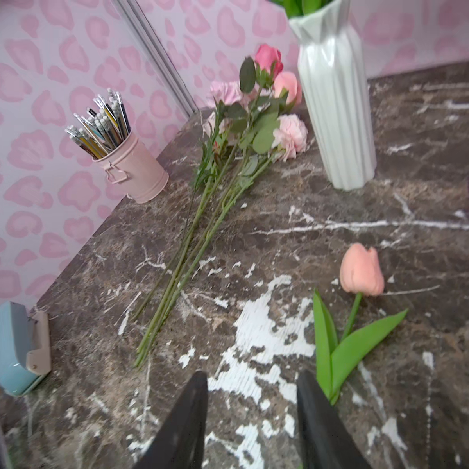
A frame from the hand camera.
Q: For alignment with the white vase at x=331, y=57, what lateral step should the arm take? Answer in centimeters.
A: Right 6.9 cm.
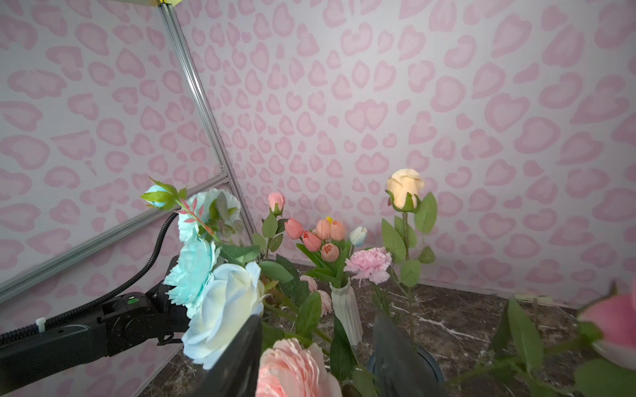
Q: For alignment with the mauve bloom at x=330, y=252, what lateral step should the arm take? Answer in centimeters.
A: Right 2.5 cm.
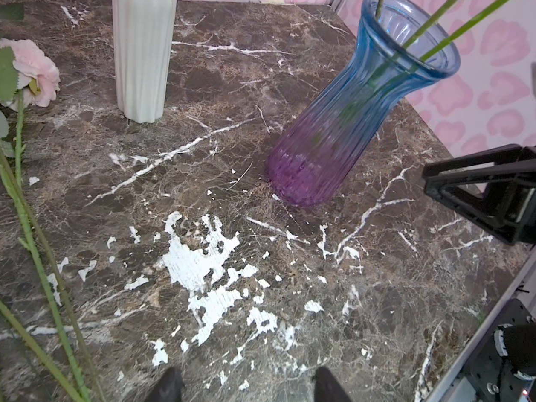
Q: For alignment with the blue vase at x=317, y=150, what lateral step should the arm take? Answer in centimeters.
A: Right 8.3 cm.
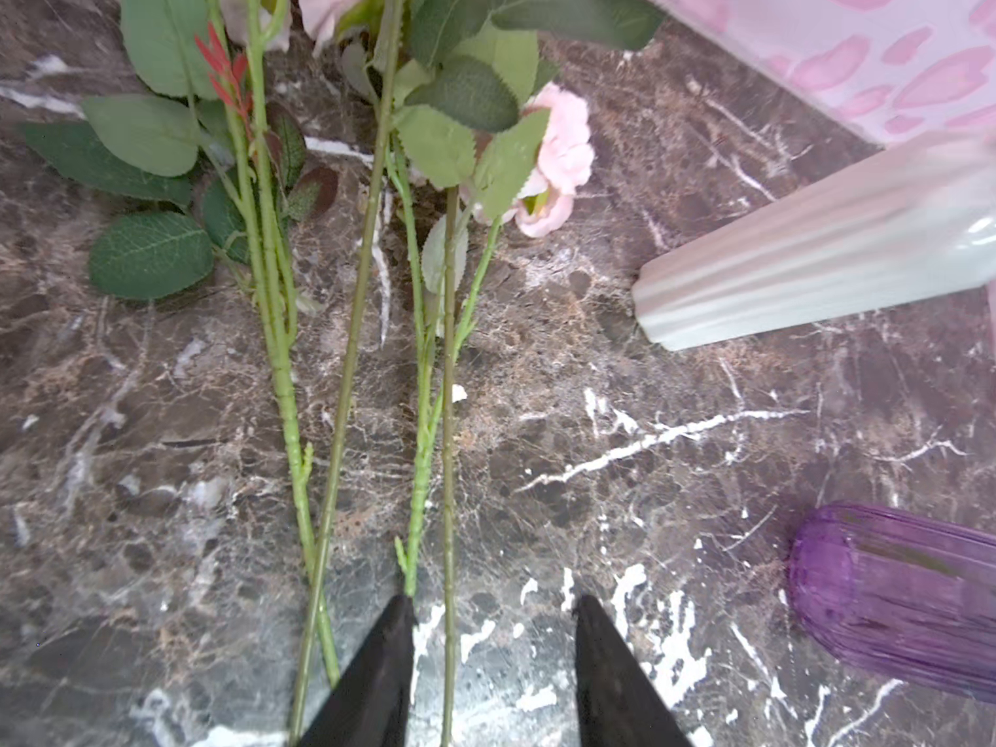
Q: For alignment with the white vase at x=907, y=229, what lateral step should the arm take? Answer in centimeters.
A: Right 15.2 cm.
